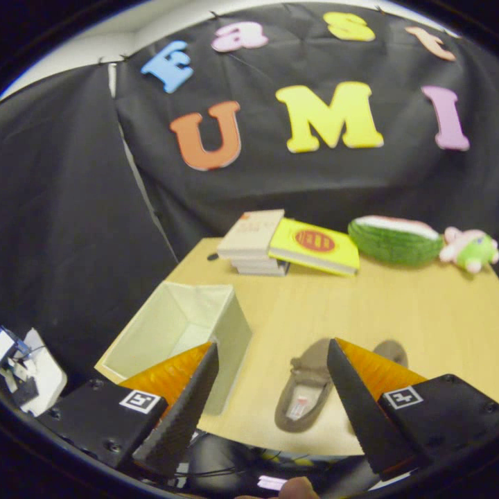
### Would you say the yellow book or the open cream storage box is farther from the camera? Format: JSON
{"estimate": "yellow book"}

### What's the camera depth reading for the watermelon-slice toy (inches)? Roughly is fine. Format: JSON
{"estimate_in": 22}

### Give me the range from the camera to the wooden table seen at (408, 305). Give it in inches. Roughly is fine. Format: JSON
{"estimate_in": 18}

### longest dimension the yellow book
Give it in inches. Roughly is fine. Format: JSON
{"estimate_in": 10}

